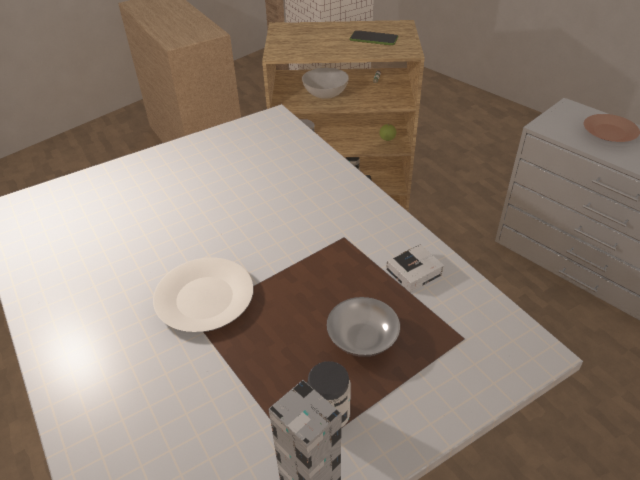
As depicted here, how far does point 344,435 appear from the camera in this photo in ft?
2.982

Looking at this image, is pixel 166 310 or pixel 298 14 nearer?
pixel 166 310

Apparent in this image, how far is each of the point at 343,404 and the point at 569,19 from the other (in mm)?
2794

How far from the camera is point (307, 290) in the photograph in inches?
44.71

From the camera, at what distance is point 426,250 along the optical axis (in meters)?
1.173

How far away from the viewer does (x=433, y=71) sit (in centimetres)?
373.2

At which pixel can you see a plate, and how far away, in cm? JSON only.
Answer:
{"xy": [203, 294], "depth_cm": 112.9}

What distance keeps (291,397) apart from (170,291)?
1.617 feet

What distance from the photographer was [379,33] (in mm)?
1954

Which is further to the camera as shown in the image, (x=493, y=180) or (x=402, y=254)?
(x=493, y=180)

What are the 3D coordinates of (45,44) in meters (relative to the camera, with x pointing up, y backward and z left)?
(1.021, -2.991, 1.434)

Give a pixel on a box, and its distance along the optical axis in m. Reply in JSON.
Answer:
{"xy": [415, 267], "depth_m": 1.139}

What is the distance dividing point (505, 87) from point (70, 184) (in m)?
2.754

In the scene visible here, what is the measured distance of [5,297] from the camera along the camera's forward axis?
3.750 feet

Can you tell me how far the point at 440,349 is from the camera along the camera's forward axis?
1024 mm

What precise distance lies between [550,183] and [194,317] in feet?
5.216

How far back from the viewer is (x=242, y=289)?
3.692 ft

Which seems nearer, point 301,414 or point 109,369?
point 301,414

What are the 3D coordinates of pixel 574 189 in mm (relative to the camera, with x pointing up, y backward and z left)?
(186, -2104, -935)
